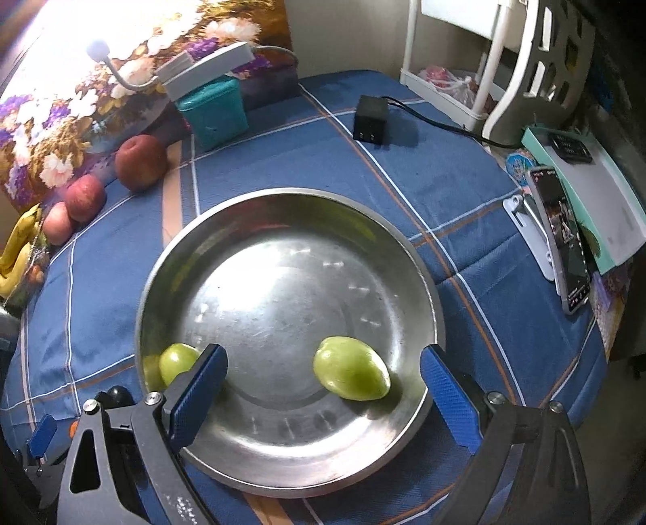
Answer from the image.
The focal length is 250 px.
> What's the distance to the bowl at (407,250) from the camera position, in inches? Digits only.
6.8
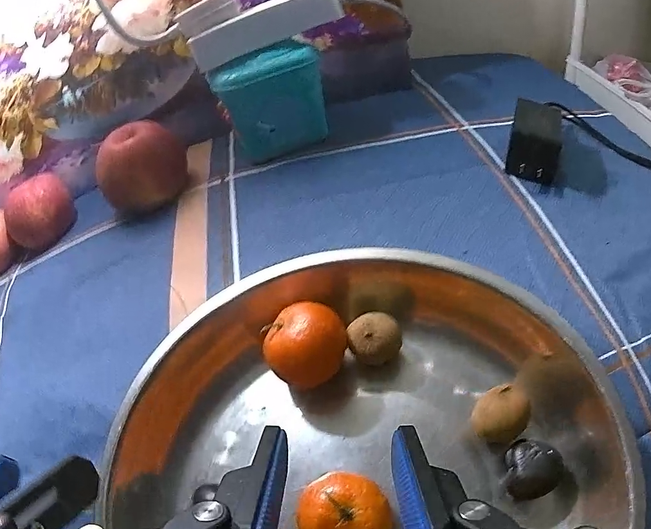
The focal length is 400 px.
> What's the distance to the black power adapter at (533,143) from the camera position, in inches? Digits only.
9.3
